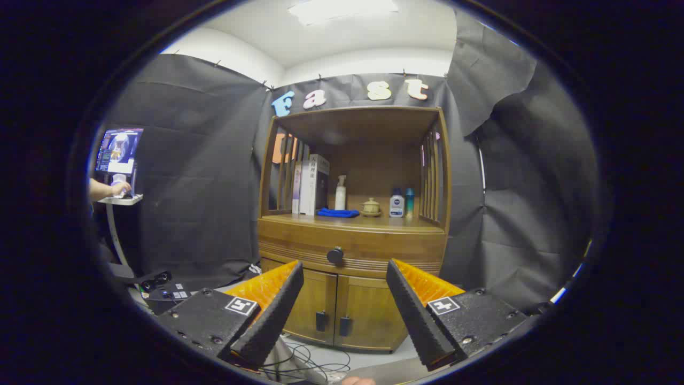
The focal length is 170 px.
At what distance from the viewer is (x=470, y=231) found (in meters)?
0.811

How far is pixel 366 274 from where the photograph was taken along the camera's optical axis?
1.316 feet

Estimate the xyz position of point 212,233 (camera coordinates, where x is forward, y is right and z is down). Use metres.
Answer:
(0.894, -0.933, 0.302)

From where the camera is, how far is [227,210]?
3.351 feet

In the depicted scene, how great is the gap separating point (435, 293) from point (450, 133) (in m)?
1.174

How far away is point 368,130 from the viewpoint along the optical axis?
594mm

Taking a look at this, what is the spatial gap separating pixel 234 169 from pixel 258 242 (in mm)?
911

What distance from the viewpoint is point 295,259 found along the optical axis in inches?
17.62

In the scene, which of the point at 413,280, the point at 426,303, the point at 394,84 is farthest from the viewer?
the point at 394,84

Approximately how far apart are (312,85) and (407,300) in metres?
1.772

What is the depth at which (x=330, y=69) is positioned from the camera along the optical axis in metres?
1.318

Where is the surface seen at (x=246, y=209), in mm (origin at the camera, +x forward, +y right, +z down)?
(1183, -792, 123)

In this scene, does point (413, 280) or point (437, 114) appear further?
point (437, 114)

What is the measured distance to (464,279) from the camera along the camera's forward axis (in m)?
0.772

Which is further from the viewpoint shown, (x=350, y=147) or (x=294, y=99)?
(x=294, y=99)

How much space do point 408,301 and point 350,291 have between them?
39.8cm

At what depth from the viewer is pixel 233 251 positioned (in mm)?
1052

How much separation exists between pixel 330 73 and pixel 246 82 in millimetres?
846

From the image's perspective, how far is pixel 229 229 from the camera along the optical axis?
3.390ft

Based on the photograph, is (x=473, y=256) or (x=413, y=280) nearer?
(x=413, y=280)

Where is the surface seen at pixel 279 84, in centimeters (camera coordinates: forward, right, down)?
(148.3, -79.1, -150.6)

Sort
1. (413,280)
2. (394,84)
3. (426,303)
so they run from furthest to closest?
(394,84) → (413,280) → (426,303)

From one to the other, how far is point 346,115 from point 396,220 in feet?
1.478
